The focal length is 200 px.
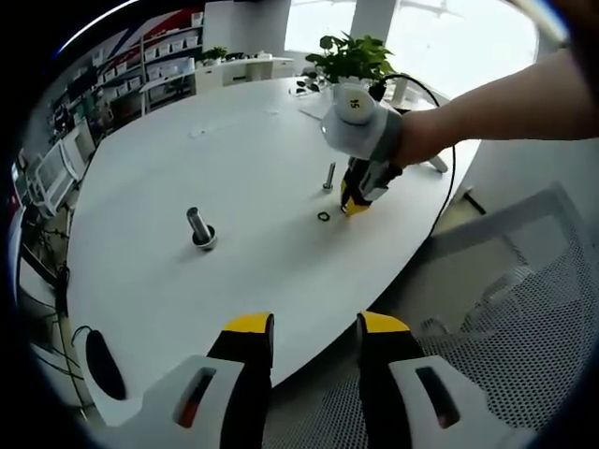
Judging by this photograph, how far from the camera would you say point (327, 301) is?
23.8 centimetres

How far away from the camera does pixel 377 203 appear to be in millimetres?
359

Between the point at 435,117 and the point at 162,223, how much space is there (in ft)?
1.409

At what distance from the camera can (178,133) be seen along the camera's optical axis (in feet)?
1.543

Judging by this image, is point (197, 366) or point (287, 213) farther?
point (287, 213)

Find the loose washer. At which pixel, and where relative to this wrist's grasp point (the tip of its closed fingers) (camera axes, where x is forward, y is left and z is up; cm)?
(324,216), offset (19.8, -2.2, 6.8)

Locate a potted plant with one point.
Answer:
(351, 56)

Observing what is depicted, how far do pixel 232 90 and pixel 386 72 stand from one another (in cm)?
78.6

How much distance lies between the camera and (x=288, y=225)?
302 mm

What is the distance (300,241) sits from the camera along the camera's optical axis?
0.943 feet

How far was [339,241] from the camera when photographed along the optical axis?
0.295 m

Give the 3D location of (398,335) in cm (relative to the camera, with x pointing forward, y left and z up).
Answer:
(7.3, -3.9, -4.8)

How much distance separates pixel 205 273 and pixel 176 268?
0.050 meters

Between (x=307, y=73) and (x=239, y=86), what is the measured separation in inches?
16.13

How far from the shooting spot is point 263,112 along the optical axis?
0.577 m

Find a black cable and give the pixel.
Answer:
(453, 171)

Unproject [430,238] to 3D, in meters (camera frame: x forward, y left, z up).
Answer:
(0.322, -0.221, -0.020)

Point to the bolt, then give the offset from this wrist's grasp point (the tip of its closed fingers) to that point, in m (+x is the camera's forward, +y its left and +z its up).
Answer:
(329, 178), offset (0.221, -0.034, 0.138)

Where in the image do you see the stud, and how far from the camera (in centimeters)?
[199,227], 22.9 centimeters

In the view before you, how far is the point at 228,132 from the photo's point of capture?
474mm

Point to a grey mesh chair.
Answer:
(524,308)

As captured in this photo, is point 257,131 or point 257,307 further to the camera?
point 257,131
